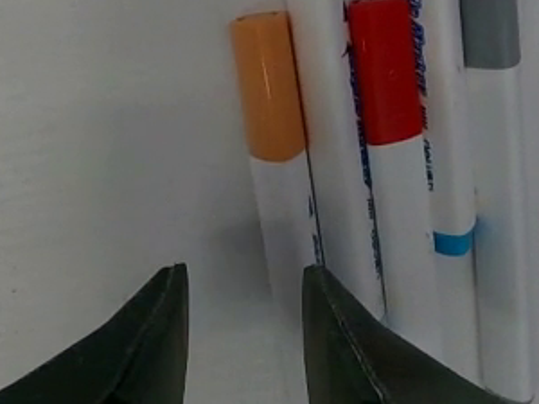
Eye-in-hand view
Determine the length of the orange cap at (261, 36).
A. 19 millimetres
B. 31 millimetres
B
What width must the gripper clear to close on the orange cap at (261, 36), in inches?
0.5 inches.
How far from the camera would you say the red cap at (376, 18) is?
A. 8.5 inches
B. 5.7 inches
B
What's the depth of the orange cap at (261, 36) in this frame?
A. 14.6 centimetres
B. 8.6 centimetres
A
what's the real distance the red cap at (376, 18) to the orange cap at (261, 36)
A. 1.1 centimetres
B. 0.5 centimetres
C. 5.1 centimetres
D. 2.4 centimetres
D
